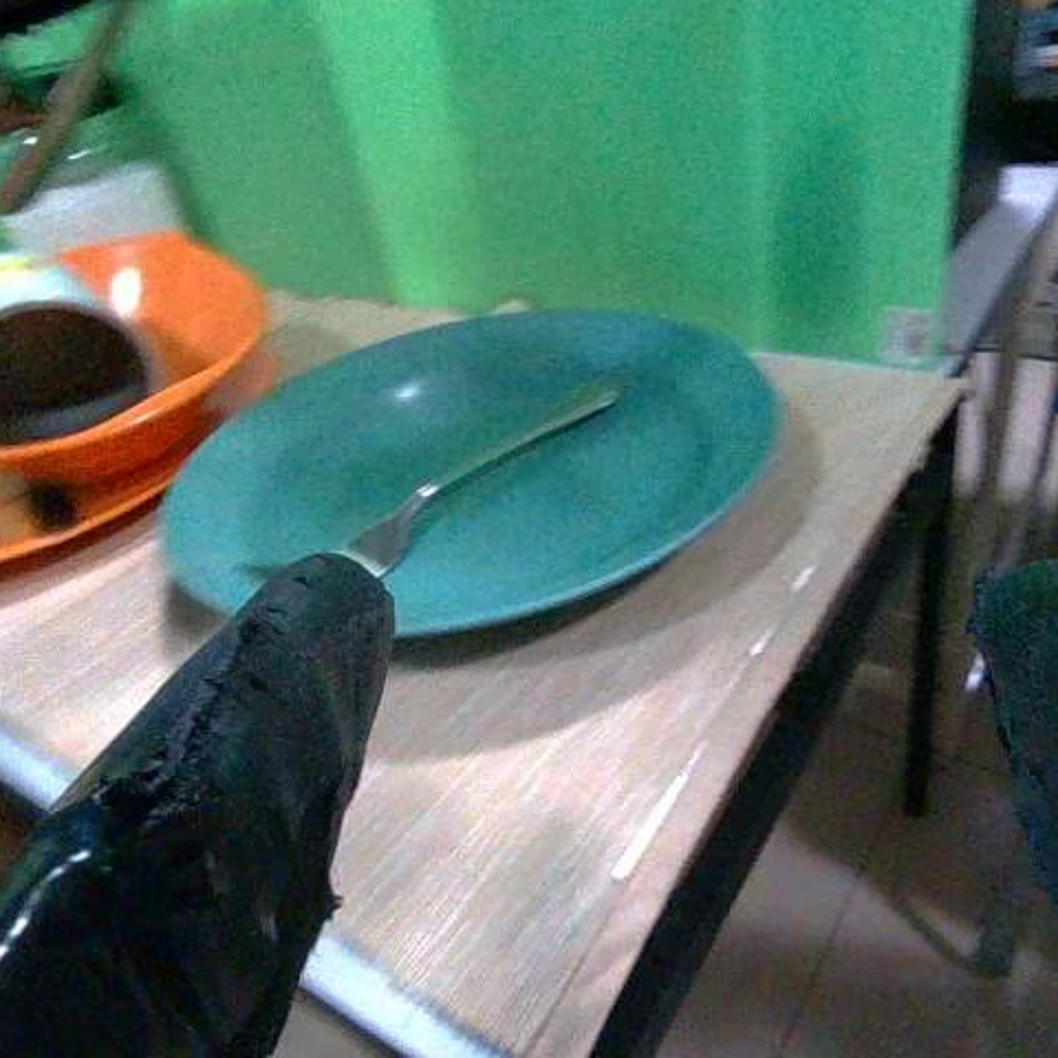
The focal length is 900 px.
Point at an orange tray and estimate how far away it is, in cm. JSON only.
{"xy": [201, 311], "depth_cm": 45.5}
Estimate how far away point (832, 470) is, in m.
0.34
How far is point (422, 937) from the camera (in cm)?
20.9
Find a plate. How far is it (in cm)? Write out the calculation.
Pixel: (578, 474)
Endpoints: (164, 534), (778, 415)
Apparent size = √((778 − 164)² + (534 − 415)²) = 625 px
Real size ≈ 22.2 cm
Distance from the camera = focal length × real size ÷ apparent size = 900 × 22.2 ÷ 625 = 32.0 cm
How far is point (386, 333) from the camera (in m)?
0.54
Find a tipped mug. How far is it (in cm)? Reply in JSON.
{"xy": [23, 351], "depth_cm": 39.4}
